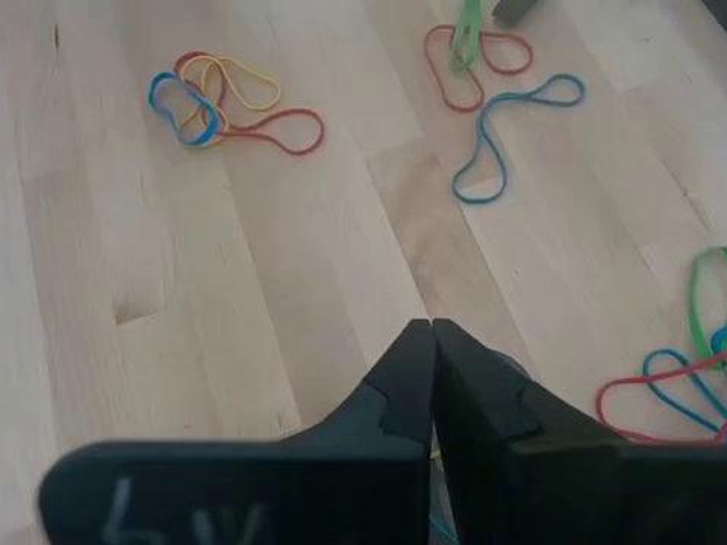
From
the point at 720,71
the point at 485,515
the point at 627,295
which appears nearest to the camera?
the point at 485,515

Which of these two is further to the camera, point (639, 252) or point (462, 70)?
point (462, 70)

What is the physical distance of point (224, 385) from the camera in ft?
0.967

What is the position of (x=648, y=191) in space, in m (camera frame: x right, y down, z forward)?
(0.188, -0.053, 0.316)

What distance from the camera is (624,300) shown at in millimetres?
294

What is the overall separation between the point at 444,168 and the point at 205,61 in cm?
20.3

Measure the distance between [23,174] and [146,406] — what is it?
0.197 m

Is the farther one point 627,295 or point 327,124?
point 327,124

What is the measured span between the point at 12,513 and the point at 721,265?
0.442 metres

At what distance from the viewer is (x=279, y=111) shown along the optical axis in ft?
1.168

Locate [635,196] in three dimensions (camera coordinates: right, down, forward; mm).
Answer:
(178, -50, 316)

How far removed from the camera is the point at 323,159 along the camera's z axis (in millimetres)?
340

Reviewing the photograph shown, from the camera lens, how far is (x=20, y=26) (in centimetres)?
39.9

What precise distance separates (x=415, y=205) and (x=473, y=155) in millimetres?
55

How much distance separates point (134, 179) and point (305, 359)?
0.179m

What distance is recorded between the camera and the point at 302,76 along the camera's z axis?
365mm

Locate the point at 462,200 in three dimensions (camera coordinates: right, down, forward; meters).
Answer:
(0.066, -0.048, 0.323)

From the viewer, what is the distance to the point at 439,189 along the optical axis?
1.073ft

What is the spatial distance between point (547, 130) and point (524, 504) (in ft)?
1.067

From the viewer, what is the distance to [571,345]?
288 mm

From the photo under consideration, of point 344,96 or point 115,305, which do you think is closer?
point 115,305

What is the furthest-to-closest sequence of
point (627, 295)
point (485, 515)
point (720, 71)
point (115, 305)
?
1. point (720, 71)
2. point (115, 305)
3. point (627, 295)
4. point (485, 515)

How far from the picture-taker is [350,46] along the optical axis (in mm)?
371
